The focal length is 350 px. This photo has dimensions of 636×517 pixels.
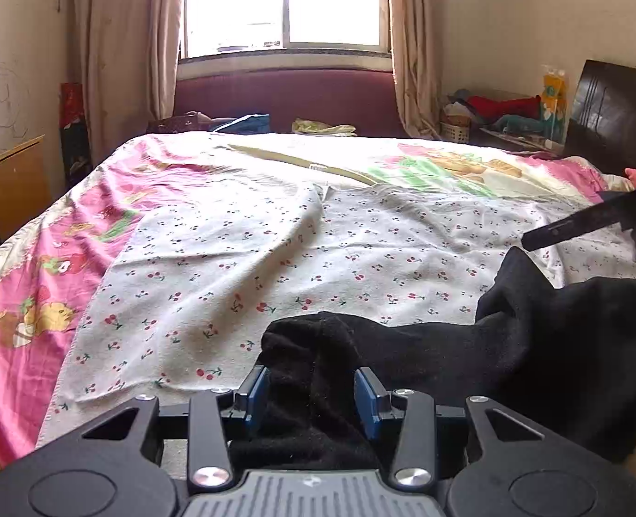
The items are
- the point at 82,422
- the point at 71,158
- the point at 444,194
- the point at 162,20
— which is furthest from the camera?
the point at 71,158

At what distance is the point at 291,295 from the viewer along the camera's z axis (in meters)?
0.325

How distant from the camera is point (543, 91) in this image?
4.940 ft

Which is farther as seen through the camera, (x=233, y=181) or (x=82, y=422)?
(x=233, y=181)

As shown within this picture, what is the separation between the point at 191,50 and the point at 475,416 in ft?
8.399

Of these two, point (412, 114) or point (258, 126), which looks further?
point (412, 114)

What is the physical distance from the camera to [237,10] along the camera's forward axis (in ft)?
6.134

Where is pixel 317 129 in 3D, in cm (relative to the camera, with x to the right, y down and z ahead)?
(-0.1, -74.4, 189.1)

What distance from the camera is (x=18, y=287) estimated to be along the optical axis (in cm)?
33.5

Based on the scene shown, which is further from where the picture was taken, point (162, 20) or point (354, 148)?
point (162, 20)

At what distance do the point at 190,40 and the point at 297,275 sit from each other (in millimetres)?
2337

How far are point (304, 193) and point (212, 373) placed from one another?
33.7 cm

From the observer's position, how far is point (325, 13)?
1.936 meters

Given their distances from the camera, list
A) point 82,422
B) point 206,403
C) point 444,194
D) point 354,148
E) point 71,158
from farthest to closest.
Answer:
point 71,158, point 354,148, point 444,194, point 82,422, point 206,403

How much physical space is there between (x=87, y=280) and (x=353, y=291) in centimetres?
30.6

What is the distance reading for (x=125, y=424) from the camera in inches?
2.96

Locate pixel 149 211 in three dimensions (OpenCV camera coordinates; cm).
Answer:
(-26.8, -8.0, 50.4)

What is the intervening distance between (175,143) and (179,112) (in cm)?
101.7

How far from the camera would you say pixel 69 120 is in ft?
5.402

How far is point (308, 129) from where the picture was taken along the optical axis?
1894 millimetres

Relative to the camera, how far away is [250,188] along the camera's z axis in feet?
1.969

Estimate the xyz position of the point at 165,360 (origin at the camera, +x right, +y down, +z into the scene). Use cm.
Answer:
(-11.2, 7.3, 22.7)

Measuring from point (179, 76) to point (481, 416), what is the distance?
2.323m
